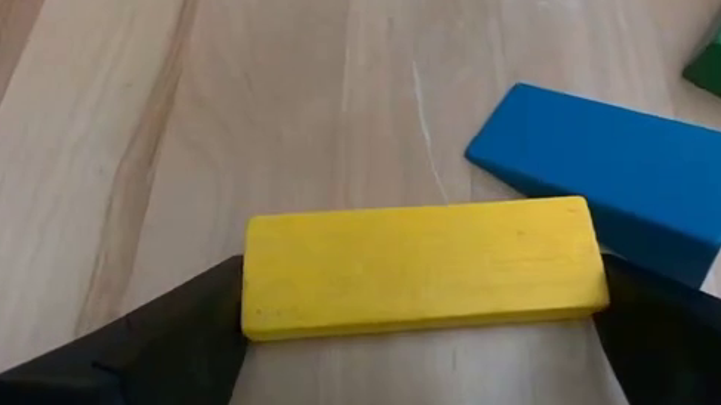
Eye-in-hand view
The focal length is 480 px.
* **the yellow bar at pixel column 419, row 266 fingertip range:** 13 mm
